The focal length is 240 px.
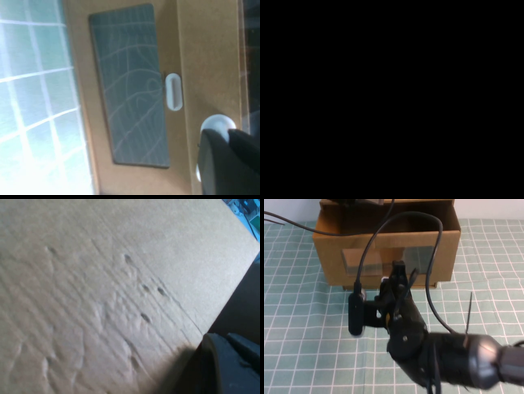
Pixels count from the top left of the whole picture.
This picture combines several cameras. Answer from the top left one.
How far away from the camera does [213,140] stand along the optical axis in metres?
0.099

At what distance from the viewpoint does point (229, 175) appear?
0.070 m

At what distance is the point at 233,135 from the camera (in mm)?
105

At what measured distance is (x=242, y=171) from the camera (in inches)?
2.84
